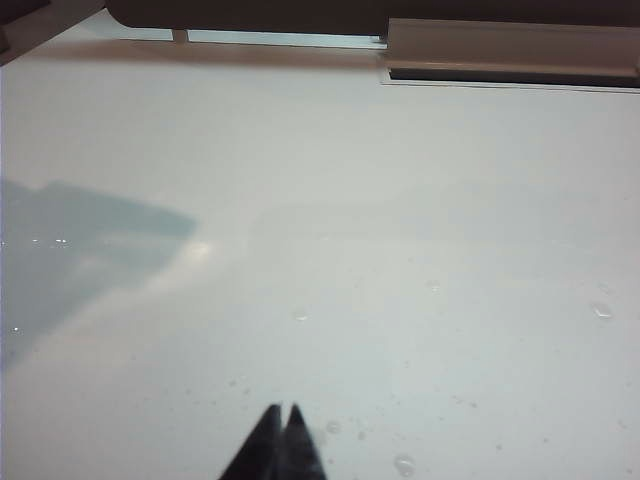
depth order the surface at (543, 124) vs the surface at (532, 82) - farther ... the surface at (532, 82)
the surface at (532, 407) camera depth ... 0.233 m
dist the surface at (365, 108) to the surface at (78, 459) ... 0.447 m
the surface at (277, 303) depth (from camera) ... 0.286 m
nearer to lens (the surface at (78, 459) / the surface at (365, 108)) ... the surface at (78, 459)
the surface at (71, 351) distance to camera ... 0.255 m
